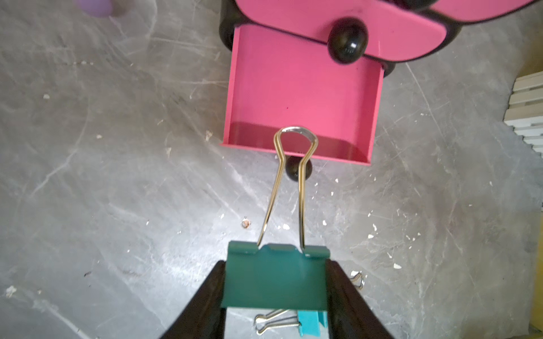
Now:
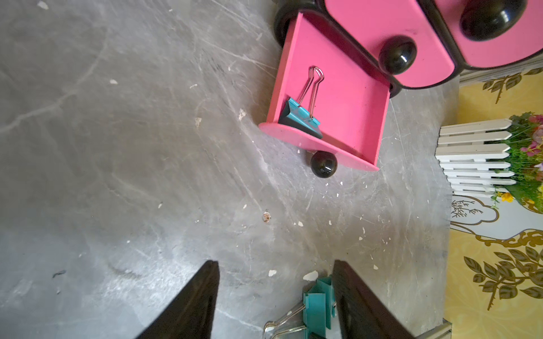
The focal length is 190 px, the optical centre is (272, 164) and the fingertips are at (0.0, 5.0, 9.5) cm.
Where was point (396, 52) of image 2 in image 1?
[342, 40]
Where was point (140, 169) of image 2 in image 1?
[128, 197]
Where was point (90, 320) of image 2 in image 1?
[112, 303]
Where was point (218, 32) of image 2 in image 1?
[176, 67]
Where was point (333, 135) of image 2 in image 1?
[317, 133]
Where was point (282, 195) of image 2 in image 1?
[262, 202]
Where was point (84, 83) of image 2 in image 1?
[80, 142]
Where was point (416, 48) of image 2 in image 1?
[364, 29]
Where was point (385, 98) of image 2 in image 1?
[377, 78]
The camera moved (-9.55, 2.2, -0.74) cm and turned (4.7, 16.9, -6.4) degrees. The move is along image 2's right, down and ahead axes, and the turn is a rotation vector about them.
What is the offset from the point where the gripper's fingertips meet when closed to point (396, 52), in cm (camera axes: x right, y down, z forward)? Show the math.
Same point in image 1: (342, 40)
Lens distortion: small
Corrected for the turn = (342, 40) rotated by (-4.7, -16.9, 6.4) degrees = (292, 73)
Disparity in x = 292 - 396 = -104 px
Pixels from centre = 292 - 272 = 20 px
Depth = (focal length · move right - pixels from centre · move ahead) / disparity = (190 · (-9.55) - 20 · (-0.74)) / (-104) = (-1814.5 - (-14.8)) / (-104) = -1799.7 / (-104) = 17.3 cm
Right of the camera ≈ 11.4 cm
Down from the camera ≈ -9.6 cm
Offset = (right, down, depth) - fingertips = (11.4, -9.6, 17.3) - (0.0, 5.0, 9.5) = (11.4, -14.6, 7.8) cm
Between the fingers? no
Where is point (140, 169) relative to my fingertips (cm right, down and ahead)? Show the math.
Same point in image 1: (128, 197)
Lens distortion: small
Corrected for the turn = (128, 197) rotated by (-4.7, -16.9, 6.4) degrees = (0, 202)
Disparity in x = 0 - 140 = -140 px
Pixels from centre = 0 - 272 = -272 px
Depth = (focal length · move right - pixels from centre · move ahead) / disparity = (190 · (-9.55) - (-272) · (-0.74)) / (-140) = (-1814.5 - 201.28) / (-140) = -2015.78 / (-140) = 14.4 cm
Right of the camera = (x - centre x) · depth / focal length = (140 - 272) · 14.4 / 190 = -10.0 cm
Down from the camera = (y - centre y) · depth / focal length = (169 - 164) · 14.4 / 190 = 0.4 cm
Offset = (right, down, depth) - fingertips = (-10.0, 0.4, 14.4) - (0.0, 5.0, 9.5) = (-10.0, -4.6, 4.9) cm
Between the fingers? no
